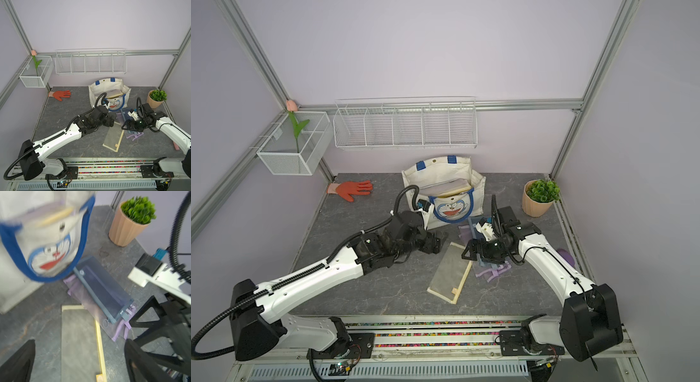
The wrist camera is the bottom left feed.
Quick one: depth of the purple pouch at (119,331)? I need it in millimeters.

358mm

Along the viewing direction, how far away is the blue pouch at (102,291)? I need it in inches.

15.4in

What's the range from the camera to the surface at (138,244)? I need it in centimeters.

58.7cm

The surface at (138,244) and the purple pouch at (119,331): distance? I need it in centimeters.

42.7cm

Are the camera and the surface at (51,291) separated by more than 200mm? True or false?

true

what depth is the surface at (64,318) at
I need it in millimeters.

306mm

